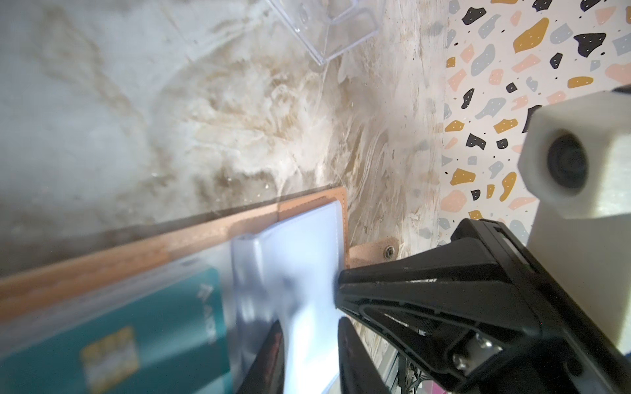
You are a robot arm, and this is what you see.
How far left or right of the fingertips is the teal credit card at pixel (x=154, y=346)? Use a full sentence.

The left/right displacement of the teal credit card at pixel (x=154, y=346) relative to the tool tip is 38 millimetres left.

